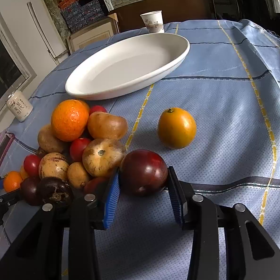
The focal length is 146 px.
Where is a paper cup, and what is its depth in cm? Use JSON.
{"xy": [153, 22], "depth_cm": 37.1}
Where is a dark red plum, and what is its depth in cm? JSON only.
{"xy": [144, 172], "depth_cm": 10.1}
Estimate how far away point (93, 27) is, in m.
1.109
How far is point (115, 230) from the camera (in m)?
0.107
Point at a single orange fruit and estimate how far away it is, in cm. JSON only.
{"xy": [176, 128], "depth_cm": 12.3}
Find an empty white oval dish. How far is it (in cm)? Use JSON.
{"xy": [129, 64], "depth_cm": 28.2}
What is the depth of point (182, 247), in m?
0.080
